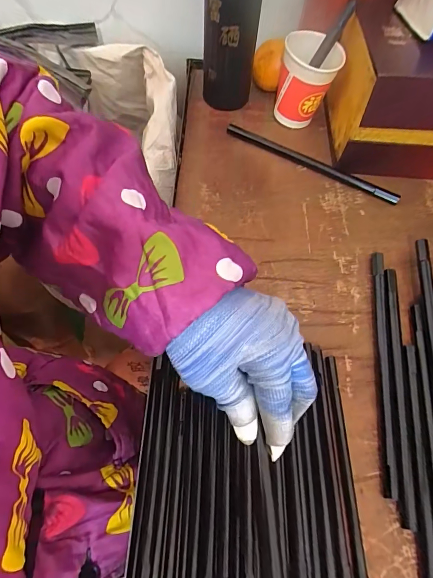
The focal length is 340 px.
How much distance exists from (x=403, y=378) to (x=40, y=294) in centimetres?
48.1

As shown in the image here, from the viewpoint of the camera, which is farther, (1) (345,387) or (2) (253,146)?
(2) (253,146)

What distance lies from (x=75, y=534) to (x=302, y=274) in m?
0.309

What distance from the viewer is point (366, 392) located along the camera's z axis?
30.8 cm

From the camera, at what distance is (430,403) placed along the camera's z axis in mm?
300

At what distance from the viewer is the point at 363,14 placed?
0.399 meters

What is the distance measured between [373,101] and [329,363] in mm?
260

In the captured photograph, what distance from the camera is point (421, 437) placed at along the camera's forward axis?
0.287 metres

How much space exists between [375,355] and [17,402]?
0.296 metres

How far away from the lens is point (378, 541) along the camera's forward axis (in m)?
0.258

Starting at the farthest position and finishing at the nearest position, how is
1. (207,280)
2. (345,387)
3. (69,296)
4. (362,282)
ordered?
(362,282) → (345,387) → (69,296) → (207,280)

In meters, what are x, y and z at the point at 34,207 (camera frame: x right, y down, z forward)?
(-0.125, -0.056, 0.232)

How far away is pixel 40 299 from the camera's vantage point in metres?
0.507

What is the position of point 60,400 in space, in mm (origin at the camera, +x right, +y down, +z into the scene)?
(-153, 109, 331)

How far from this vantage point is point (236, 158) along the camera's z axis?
0.429 m

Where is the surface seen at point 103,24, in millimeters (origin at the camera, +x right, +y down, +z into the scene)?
(-158, -370, 472)

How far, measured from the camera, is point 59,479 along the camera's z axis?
0.930 feet

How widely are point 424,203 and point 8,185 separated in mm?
436

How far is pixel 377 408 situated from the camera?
30.2cm

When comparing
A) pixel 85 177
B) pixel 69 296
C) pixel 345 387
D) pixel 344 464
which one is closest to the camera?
pixel 85 177

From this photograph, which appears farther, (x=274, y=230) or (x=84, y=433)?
(x=274, y=230)

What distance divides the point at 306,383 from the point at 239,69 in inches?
16.73
